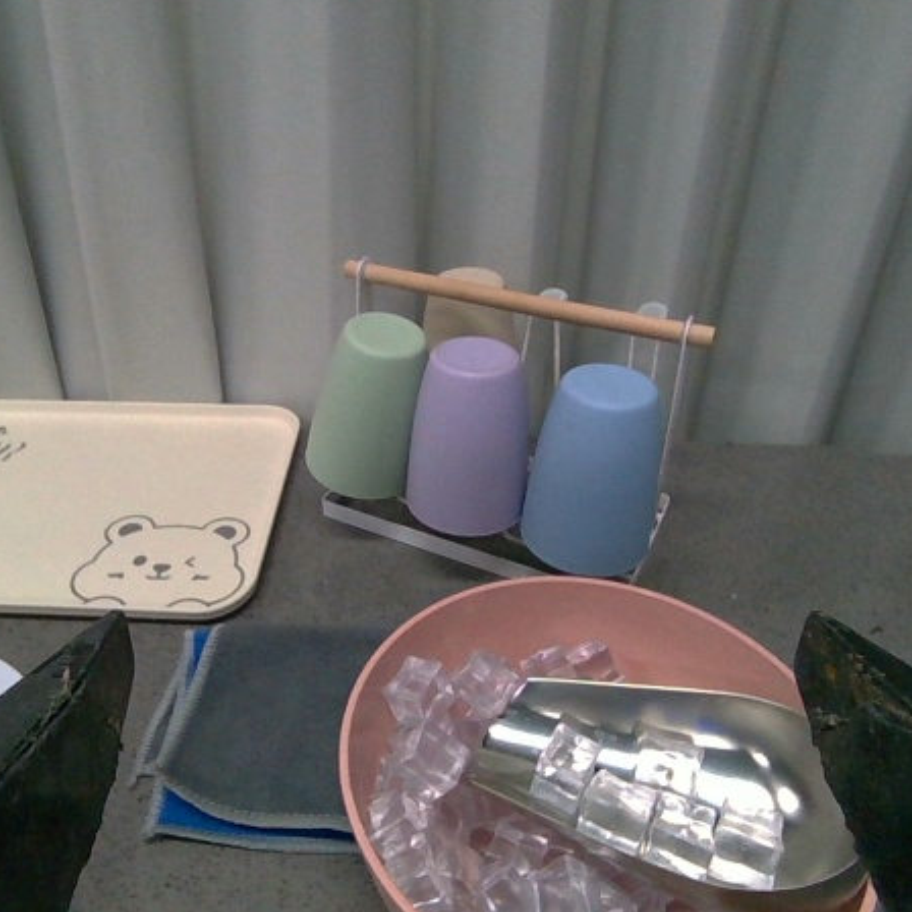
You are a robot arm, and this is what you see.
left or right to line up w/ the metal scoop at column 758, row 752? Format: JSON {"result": "right"}
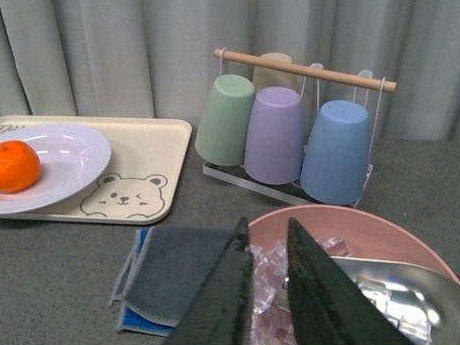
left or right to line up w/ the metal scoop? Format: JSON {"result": "right"}
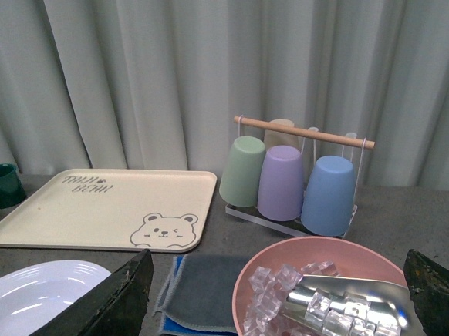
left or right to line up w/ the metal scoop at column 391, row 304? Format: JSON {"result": "right"}
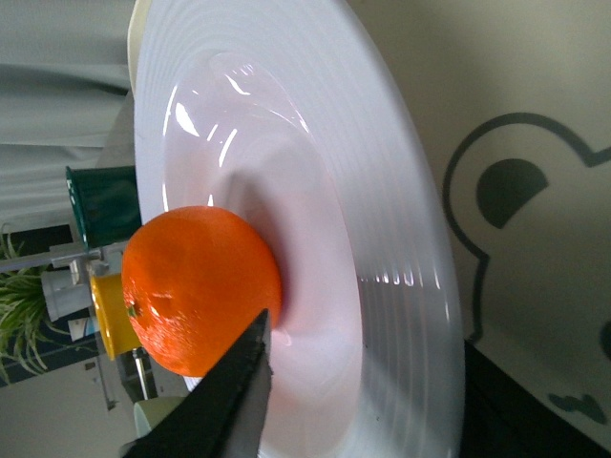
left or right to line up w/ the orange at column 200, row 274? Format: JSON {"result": "left"}
